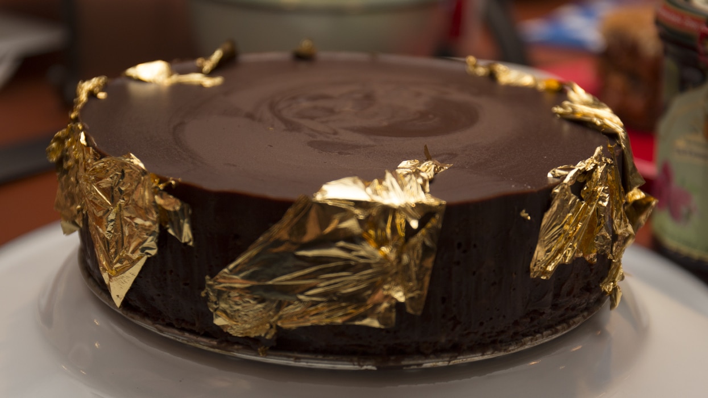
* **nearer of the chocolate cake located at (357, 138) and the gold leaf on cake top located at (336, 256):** gold leaf on cake top
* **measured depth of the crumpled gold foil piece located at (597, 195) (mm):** 404
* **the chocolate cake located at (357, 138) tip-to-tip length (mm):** 200
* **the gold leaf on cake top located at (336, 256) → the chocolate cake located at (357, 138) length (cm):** 7.5
